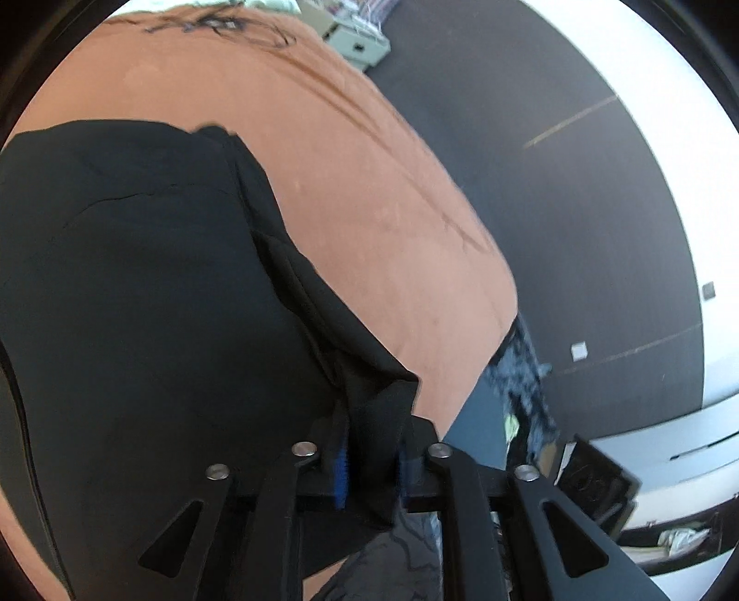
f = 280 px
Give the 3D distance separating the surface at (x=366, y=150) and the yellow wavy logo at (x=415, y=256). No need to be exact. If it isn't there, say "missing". missing
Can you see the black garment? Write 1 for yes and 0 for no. 1
